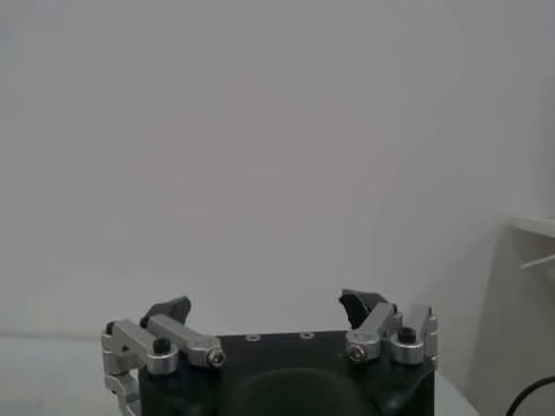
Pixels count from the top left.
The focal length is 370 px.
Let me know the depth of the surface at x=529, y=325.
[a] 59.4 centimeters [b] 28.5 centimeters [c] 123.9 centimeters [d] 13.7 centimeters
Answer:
a
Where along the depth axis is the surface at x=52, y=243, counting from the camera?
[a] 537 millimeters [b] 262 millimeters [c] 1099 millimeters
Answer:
a
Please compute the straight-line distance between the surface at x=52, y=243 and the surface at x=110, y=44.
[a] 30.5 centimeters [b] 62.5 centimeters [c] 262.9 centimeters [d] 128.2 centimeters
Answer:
a
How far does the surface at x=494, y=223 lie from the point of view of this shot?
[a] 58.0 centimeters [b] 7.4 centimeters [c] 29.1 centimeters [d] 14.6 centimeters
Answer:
a
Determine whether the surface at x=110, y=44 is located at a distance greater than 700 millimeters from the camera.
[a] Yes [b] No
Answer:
b
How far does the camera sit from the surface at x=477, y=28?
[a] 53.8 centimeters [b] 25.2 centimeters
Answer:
a
